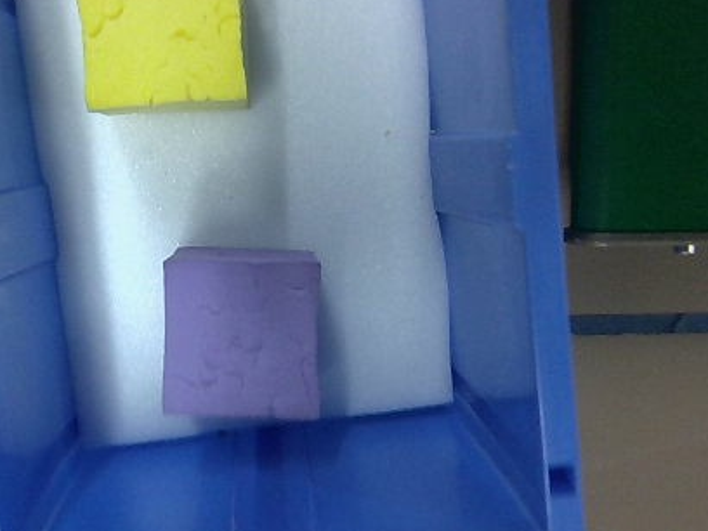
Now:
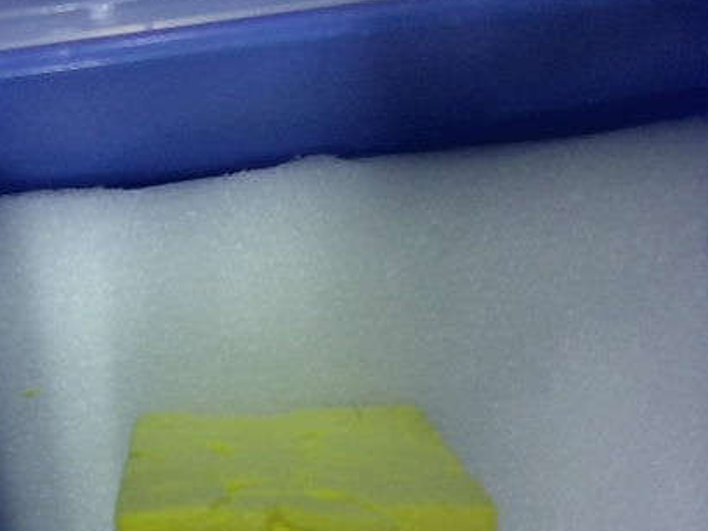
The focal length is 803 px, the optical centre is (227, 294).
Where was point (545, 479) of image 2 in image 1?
[322, 6]
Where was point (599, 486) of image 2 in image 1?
[351, 9]
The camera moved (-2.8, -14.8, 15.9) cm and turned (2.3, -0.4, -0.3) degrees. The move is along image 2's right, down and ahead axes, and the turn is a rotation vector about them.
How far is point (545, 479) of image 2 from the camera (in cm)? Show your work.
In image 1: (322, 6)
Lens distortion: small
Corrected for the turn = (322, 6) rotated by (-2.3, 0.4, 0.3) degrees = (328, 42)
Disparity in y = 42 - 479 = -437 px
Pixels from centre = 42 - 294 = -252 px
Depth = (focal length · move down - pixels from centre · move ahead) / disparity = (803 · (-14.8) - (-252) · 15.9) / (-437) = (-11884.4 - (-4006.8)) / (-437) = -7877.6 / (-437) = 18.0 cm
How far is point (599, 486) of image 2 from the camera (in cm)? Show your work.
In image 1: (351, 9)
Lens distortion: small
Corrected for the turn = (351, 9) rotated by (-2.3, 0.4, 0.3) degrees = (356, 45)
Disparity in y = 45 - 486 = -441 px
Pixels from centre = 45 - 294 = -249 px
Depth = (focal length · move down - pixels from centre · move ahead) / disparity = (803 · (-14.8) - (-249) · 15.9) / (-441) = (-11884.4 - (-3959.1)) / (-441) = -7925.3 / (-441) = 18.0 cm
